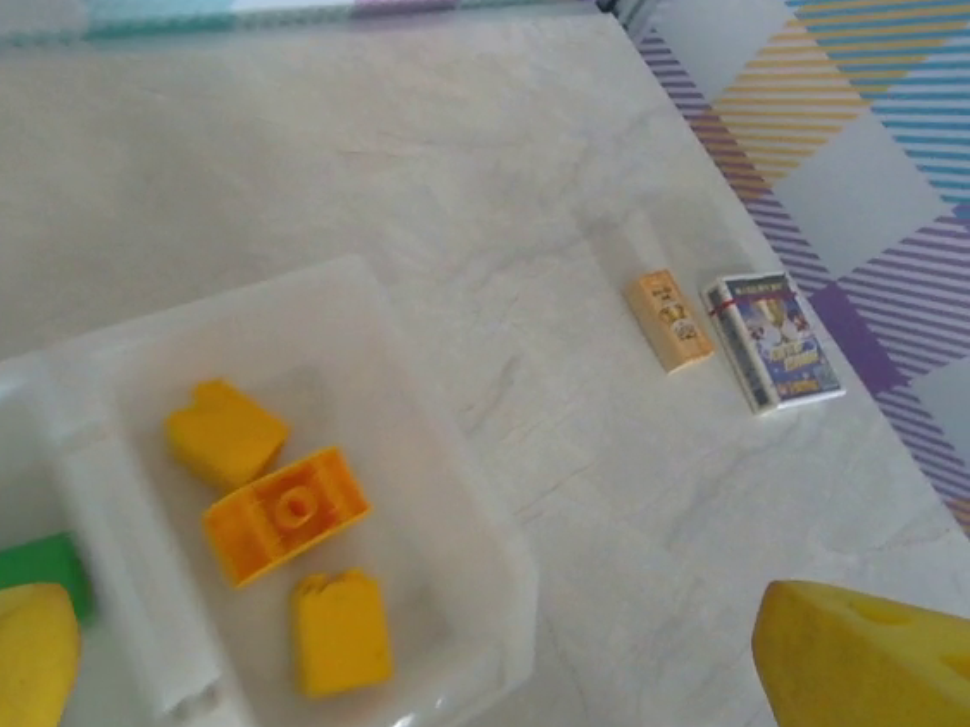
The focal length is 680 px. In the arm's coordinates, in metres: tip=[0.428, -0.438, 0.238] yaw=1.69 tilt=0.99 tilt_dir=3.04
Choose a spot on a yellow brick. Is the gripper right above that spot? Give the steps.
Yellow brick: pixel (343, 646)
Where the gripper would land: (246, 694)
Gap right in the image ≈ 0.031 m
Gap up in the image ≈ 0.015 m
Image right, in the arm's axes = (cos(yaw), sin(yaw)) = (cos(1.69), sin(1.69)) = (-0.119, 0.993)
Image up, in the arm's axes = (-sin(yaw), cos(yaw)) = (-0.993, -0.119)
Move = gap right · image right + gap up · image up = 0.031 · (-0.119, 0.993) + 0.015 · (-0.993, -0.119) = (-0.019, 0.029) m
Target = tip + move = (0.428, -0.438) + (-0.019, 0.029) = (0.409, -0.409) m
Length of the move = √((-0.019)² + 0.029²) = 0.035 m
Lined up (within 0.02 m)? 0.035 ≥ 0.02, so no
